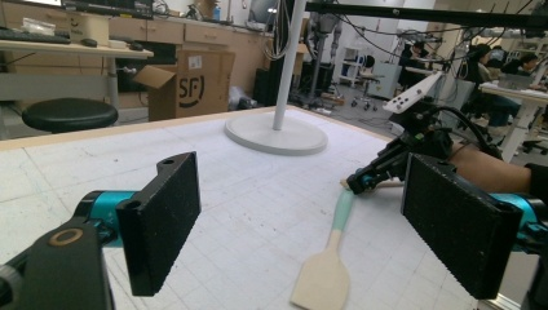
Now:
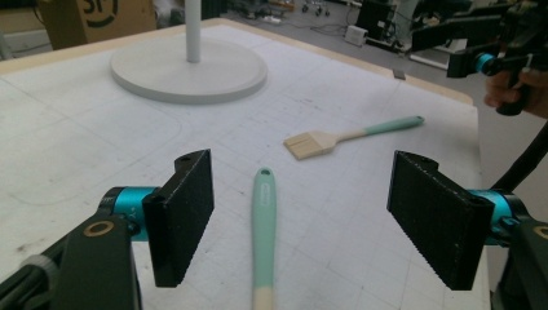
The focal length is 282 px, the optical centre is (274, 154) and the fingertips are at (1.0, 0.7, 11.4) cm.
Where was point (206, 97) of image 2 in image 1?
[287, 150]
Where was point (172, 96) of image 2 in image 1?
[266, 147]
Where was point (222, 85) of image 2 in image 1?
[298, 145]
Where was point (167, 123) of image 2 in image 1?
[263, 162]
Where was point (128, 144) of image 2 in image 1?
[242, 169]
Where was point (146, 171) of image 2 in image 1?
[255, 183]
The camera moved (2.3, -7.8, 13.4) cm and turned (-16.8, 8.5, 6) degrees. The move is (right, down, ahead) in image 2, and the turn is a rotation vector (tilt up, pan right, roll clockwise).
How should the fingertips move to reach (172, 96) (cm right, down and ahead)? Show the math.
In image 1: (266, 147)
Lens distortion: small
Without the rotation = (266, 147) rotated by (16.8, -8.5, -6) degrees = (217, 64)
Shift in x = 217 - 172 = 45 px
Pixels from centre = 217 - 274 = -57 px
Depth = (focal length * move right - pixels from centre * move ahead) / shift = (282 * 2.3 - (-57) * 13.4) / 45 = (648.6 - (-763.8)) / 45 = 1412.4 / 45 = 31.4 cm
Right of the camera = (x - centre x) * depth / focal length = (172 - 274) * 31.4 / 282 = -11.4 cm
Down from the camera = (y - centre y) * depth / focal length = (96 - 154) * 31.4 / 282 = -6.5 cm
Offset = (right, down, depth) - fingertips = (-11.4, -6.5, 31.4) - (1.0, 0.7, 11.4) = (-12.4, -7.2, 20.0) cm
Between the fingers? no
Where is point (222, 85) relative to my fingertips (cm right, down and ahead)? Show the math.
In image 1: (298, 145)
Lens distortion: small
Without the rotation = (298, 145) rotated by (16.8, -8.5, -6) degrees = (250, 59)
Shift in x = 250 - 222 = 28 px
Pixels from centre = 250 - 274 = -24 px
Depth = (focal length * move right - pixels from centre * move ahead) / shift = (282 * 2.3 - (-24) * 13.4) / 28 = (648.6 - (-321.6)) / 28 = 970.2 / 28 = 34.6 cm
Right of the camera = (x - centre x) * depth / focal length = (222 - 274) * 34.6 / 282 = -6.4 cm
Down from the camera = (y - centre y) * depth / focal length = (85 - 154) * 34.6 / 282 = -8.5 cm
Offset = (right, down, depth) - fingertips = (-6.4, -8.5, 34.6) - (1.0, 0.7, 11.4) = (-7.4, -9.2, 23.2) cm
Between the fingers? no
